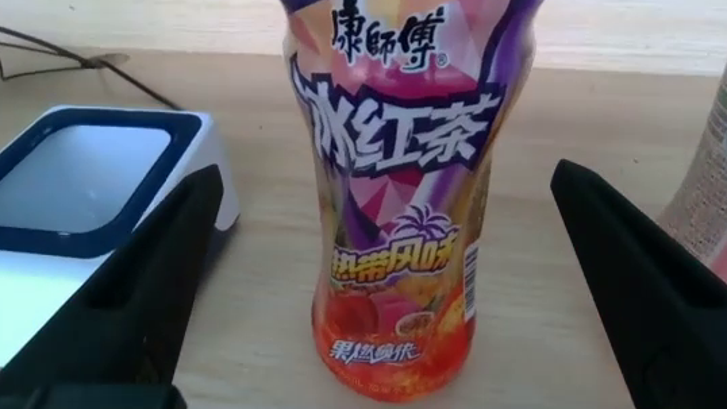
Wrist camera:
please estimate depth for the point at x=685, y=158
A rough figure will do. Answer: approx. 0.31 metres
Measure the point at x=685, y=158 to the point at x=179, y=312, straight line. A rough figure will do. Answer: approx. 0.35 metres
between the point at x=384, y=370 and the point at x=700, y=16 which is further from camera Answer: the point at x=700, y=16
Estimate how far from the lens the point at x=538, y=78 is. A rough figure will do. Answer: approx. 0.41 metres
